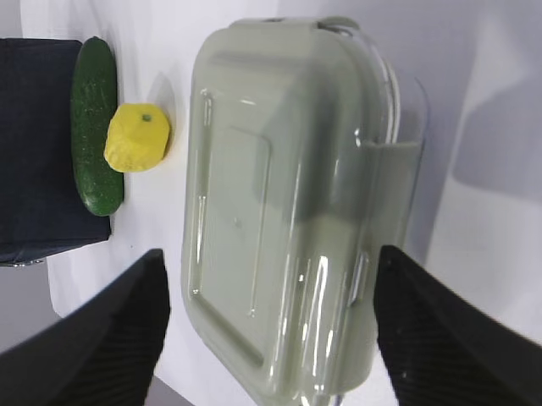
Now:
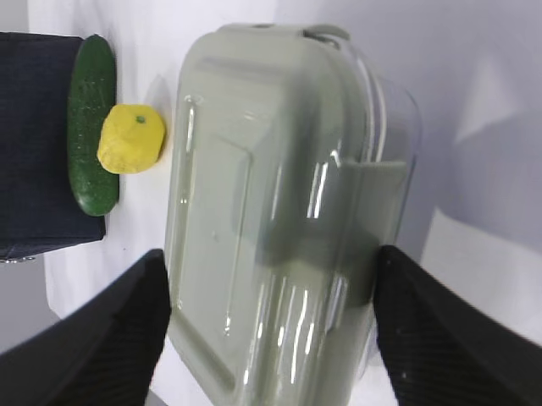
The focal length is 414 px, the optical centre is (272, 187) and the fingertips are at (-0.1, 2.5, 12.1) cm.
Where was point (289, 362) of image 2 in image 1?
[314, 338]
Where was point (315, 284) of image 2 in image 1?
[339, 261]
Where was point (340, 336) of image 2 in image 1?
[363, 308]
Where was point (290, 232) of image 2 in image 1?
[312, 215]
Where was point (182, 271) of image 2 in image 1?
[204, 258]
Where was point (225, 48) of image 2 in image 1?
[239, 43]
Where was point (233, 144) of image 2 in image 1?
[251, 133]
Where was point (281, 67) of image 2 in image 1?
[297, 58]
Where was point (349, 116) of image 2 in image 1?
[366, 101]
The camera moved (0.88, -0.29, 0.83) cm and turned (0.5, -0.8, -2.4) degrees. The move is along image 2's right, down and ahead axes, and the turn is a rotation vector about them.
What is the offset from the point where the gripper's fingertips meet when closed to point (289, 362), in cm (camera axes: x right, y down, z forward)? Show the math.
Same point in image 1: (314, 338)
Lens distortion: small
With the camera's turn undone = (314, 338) rotated by (-0.5, 0.8, 2.4) degrees = (314, 344)
Disparity in x = 314 − 289 = 25 px
Pixels from centre = 314 − 272 = 42 px
Depth = (focal length × move right − pixels from centre × move ahead) / disparity = (414 × 0.88 − 42 × 0.83) / 25 = (364.32 − 34.86) / 25 = 329.46 / 25 = 13.2 cm
Right of the camera = (x − centre x) × depth / focal length = (289 − 272) × 13.2 / 414 = 0.5 cm
Down from the camera = (y − centre y) × depth / focal length = (362 − 187) × 13.2 / 414 = 5.6 cm
From the fingertips = (right, down, depth) − fingertips = (0.5, 5.6, 13.2) − (-0.1, 2.5, 12.1) = (0.6, 3.1, 1.1) cm
Between the fingers? no
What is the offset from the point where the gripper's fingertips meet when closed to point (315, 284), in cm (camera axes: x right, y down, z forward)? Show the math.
Same point in image 1: (339, 261)
Lens distortion: small
With the camera's turn undone = (339, 261) rotated by (-0.5, 0.8, 2.4) degrees = (342, 268)
Disparity in x = 342 − 315 = 27 px
Pixels from centre = 342 − 272 = 70 px
Depth = (focal length × move right − pixels from centre × move ahead) / disparity = (414 × 0.88 − 70 × 0.83) / 27 = (364.32 − 58.1) / 27 = 306.22 / 27 = 11.3 cm
Right of the camera = (x − centre x) × depth / focal length = (315 − 272) × 11.3 / 414 = 1.2 cm
Down from the camera = (y − centre y) × depth / focal length = (284 − 187) × 11.3 / 414 = 2.6 cm
From the fingertips = (right, down, depth) − fingertips = (1.2, 2.6, 11.3) − (-0.1, 2.5, 12.1) = (1.3, 0.1, -0.8) cm
Between the fingers? yes
